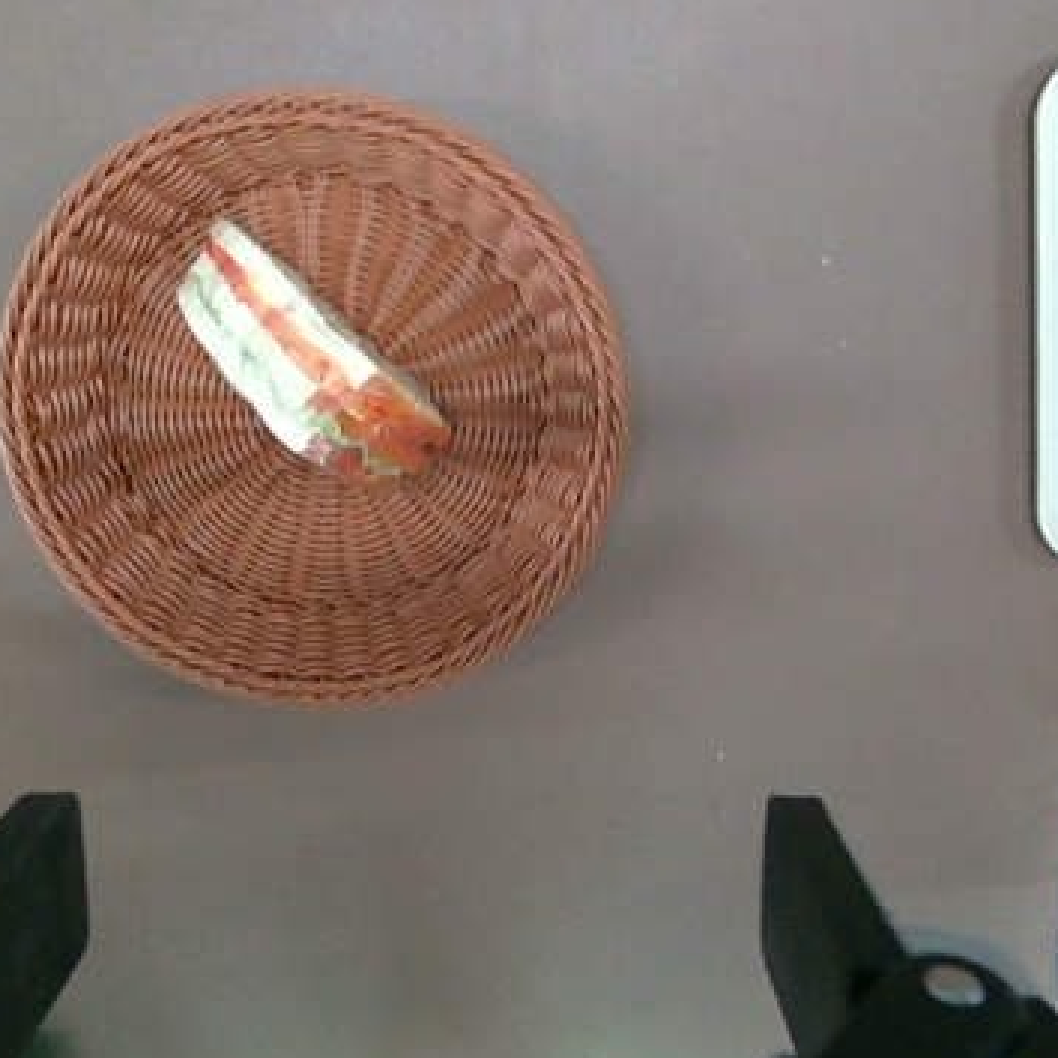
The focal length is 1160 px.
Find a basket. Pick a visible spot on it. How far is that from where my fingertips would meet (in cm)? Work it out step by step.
Where the fingertips would meet: pixel (433, 814), depth ≈ 16.3 cm
Basket: pixel (276, 578), depth ≈ 59.8 cm
Forward = object depth − fingertip depth = 59.8 − 16.3 = 43.5 cm
Right of the fingertips ≈ -11.3 cm
Down from the fingertips ≈ 1.7 cm
Straight-line distance = √(forward² + right² + down²) = √(43.5² + (-11.3)² + 1.7²) = 45.0 cm
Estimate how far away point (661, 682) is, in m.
0.63
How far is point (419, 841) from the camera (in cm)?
64.9
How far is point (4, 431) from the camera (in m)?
0.54
